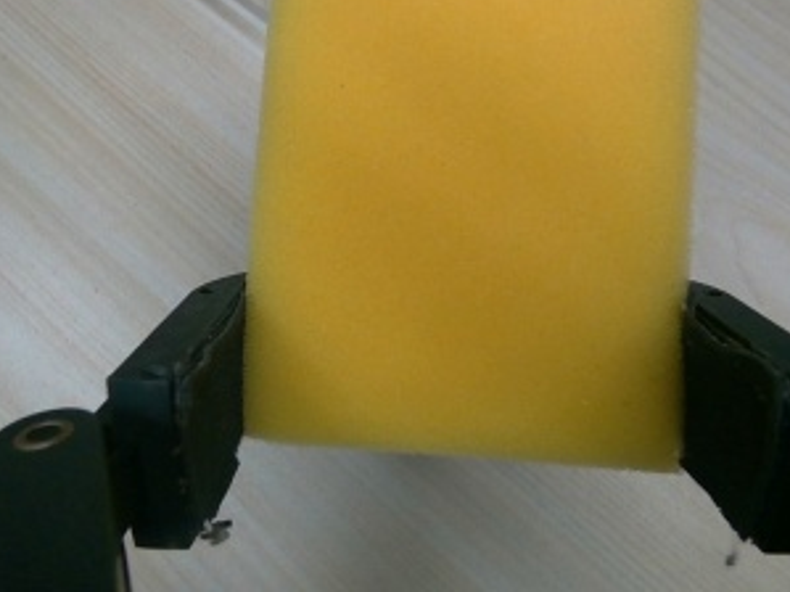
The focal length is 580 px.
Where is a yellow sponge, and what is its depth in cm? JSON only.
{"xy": [466, 294], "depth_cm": 8.6}
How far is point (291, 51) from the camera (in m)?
0.089
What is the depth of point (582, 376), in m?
0.085
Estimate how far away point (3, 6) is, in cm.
21.3
